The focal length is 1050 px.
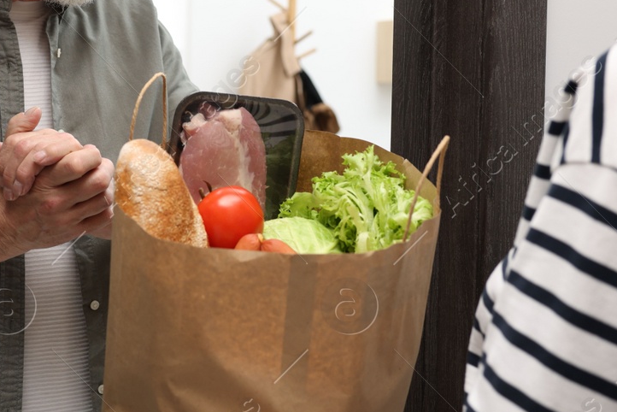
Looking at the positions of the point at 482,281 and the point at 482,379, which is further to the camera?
the point at 482,281

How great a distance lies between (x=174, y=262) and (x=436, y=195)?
0.94 ft

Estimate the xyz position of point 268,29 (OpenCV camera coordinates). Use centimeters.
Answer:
(-16, -72, 423)

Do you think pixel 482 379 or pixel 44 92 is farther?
pixel 44 92

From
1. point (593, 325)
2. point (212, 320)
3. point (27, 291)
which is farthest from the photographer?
point (27, 291)

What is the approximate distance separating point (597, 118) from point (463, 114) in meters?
0.69

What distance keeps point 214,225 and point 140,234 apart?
115 millimetres

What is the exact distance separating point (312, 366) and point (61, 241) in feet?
1.33

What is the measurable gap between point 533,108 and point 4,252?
2.07 feet

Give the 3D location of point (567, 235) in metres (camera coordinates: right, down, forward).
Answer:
(0.14, 0.02, 0.60)

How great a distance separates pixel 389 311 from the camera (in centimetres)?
83

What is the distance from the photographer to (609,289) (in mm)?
585

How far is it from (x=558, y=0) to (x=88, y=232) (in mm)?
612

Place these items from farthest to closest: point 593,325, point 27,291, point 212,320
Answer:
point 27,291
point 212,320
point 593,325

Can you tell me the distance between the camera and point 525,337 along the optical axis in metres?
0.61

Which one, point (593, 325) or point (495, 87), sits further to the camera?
point (495, 87)

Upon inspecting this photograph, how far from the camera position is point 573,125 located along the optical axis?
2.03 feet

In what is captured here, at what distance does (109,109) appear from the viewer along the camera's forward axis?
1.34 meters

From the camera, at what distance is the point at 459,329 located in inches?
52.0

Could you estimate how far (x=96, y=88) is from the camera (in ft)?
4.37

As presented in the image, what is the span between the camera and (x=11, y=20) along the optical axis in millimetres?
1294

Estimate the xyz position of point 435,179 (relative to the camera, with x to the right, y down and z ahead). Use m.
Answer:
(0.15, -0.03, 1.32)

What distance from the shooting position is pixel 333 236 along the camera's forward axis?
95 cm
